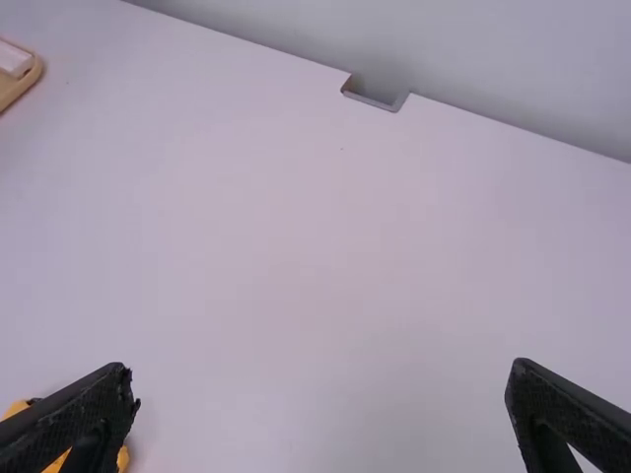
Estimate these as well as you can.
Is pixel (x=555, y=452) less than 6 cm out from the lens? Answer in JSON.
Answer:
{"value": false}
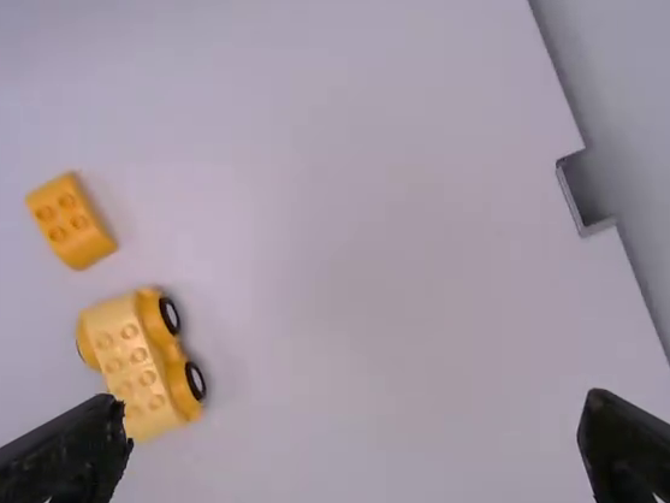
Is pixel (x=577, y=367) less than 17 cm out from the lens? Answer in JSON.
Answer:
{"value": false}
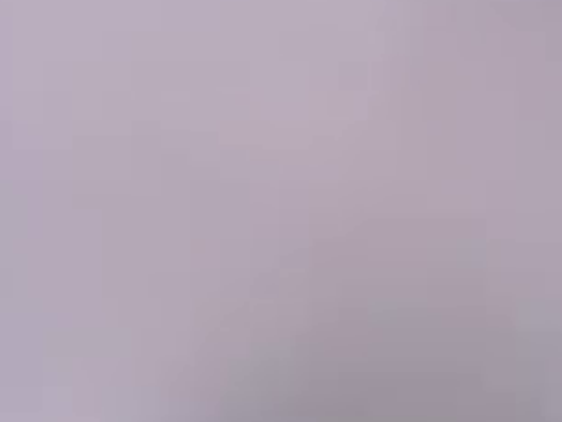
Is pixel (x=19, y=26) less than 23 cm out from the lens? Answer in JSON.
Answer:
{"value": false}
